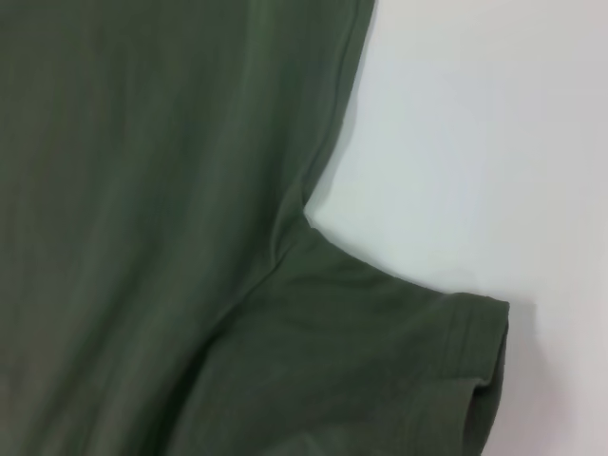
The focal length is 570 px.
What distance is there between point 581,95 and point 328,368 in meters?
0.168

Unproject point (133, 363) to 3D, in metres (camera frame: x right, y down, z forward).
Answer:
(-0.076, 0.057, 0.249)

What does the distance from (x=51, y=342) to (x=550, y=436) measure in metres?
0.216

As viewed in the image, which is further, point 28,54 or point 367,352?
point 28,54

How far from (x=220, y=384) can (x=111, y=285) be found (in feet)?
0.214

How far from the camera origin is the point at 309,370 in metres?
0.246

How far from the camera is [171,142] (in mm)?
271

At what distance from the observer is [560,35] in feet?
0.888

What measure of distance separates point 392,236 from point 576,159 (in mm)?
88

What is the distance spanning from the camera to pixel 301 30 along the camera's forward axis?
274 mm

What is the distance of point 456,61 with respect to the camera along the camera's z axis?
0.272 m

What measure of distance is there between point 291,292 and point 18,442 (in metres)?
0.135

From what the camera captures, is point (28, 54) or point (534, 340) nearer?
point (534, 340)

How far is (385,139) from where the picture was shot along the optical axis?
0.267m

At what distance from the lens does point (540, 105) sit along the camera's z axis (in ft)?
0.869

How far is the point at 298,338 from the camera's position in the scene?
0.252 meters

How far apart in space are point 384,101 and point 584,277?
11.8cm

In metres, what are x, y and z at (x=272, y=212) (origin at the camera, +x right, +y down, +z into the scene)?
(-0.018, -0.008, 0.265)

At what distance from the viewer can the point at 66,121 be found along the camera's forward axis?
0.280 metres

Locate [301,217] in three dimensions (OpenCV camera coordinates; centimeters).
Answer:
(-0.4, -0.6, 26.4)
